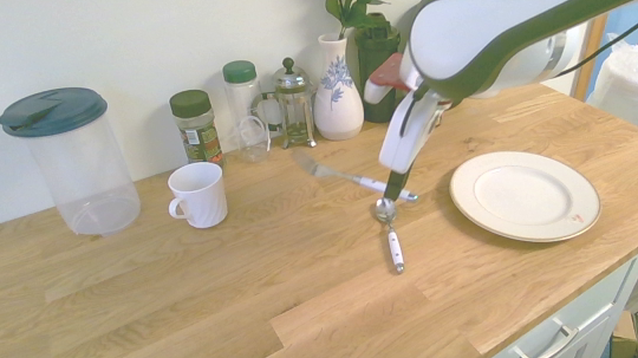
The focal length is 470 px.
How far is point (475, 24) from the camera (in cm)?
36.6
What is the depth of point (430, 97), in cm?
54.1
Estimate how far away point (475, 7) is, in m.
0.36
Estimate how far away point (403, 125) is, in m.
0.50
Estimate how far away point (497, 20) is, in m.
0.36
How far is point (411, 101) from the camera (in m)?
0.49
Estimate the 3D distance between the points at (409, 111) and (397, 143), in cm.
4.3
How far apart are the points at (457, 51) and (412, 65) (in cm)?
15.8
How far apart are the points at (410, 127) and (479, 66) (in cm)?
14.2
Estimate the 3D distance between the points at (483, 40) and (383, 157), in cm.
20.1
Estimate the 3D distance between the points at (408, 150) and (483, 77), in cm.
15.3
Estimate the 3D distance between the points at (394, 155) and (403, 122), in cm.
4.4
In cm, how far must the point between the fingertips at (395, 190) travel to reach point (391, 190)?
1.1
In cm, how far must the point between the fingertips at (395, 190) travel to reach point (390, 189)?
1.3
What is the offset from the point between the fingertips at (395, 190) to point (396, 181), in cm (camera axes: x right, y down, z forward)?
0.1, -1.3, -2.6
